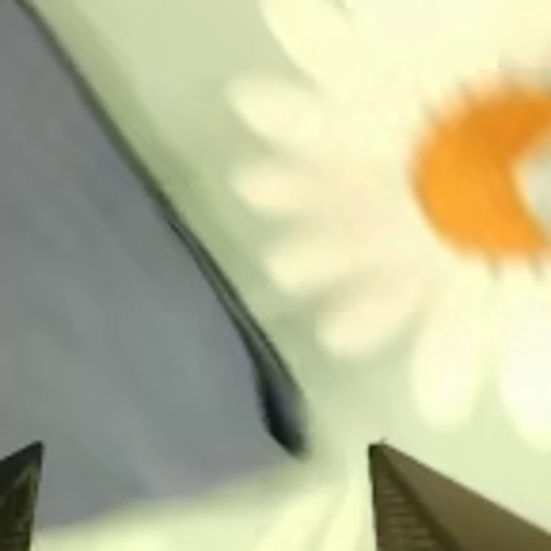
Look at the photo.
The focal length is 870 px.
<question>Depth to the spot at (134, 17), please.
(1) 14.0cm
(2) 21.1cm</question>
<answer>(2)</answer>
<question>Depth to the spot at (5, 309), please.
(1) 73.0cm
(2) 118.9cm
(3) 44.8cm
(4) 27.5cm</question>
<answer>(4)</answer>
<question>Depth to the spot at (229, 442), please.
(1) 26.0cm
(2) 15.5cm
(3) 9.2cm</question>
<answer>(1)</answer>
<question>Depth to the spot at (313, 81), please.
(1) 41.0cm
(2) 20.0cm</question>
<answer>(2)</answer>
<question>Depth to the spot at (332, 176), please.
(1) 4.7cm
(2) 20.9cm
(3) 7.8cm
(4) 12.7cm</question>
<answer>(2)</answer>
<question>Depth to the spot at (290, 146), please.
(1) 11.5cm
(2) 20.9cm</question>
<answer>(2)</answer>
